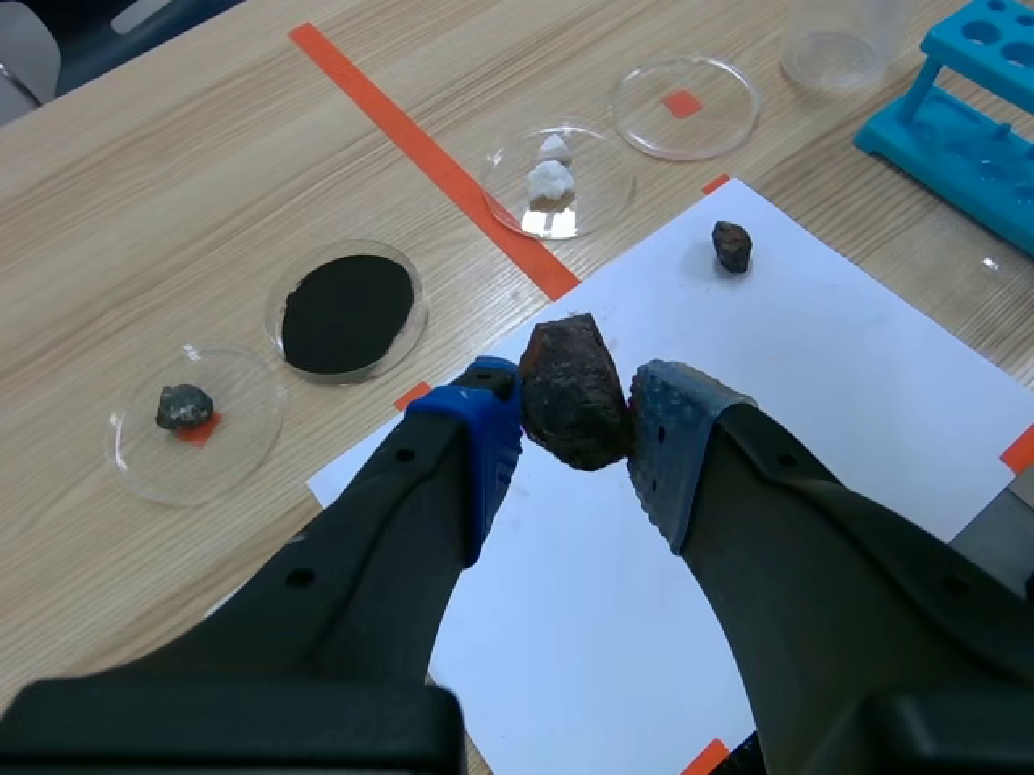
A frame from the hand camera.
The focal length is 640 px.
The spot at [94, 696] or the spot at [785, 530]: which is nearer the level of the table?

It's the spot at [785, 530].

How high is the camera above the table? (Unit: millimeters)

It's 291 mm up.

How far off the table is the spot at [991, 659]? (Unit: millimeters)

It's 220 mm up.

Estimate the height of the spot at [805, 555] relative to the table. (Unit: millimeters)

It's 197 mm up.

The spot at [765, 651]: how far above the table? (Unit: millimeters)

It's 179 mm up.

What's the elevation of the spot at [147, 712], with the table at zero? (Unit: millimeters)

It's 239 mm up.

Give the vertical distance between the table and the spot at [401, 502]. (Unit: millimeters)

It's 204 mm up.

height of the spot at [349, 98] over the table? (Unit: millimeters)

It's 0 mm up.

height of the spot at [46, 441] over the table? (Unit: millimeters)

It's 0 mm up.

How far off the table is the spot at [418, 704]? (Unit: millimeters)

It's 236 mm up.

